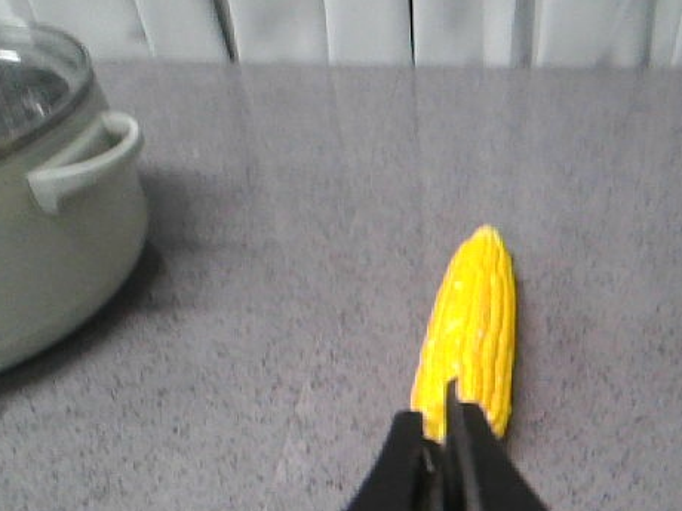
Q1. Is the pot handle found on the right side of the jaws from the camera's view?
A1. nope

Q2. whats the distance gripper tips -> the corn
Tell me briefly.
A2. 27.3 cm, roughly.

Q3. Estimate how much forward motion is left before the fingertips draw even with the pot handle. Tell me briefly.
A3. 27.7 cm from the fingertips.

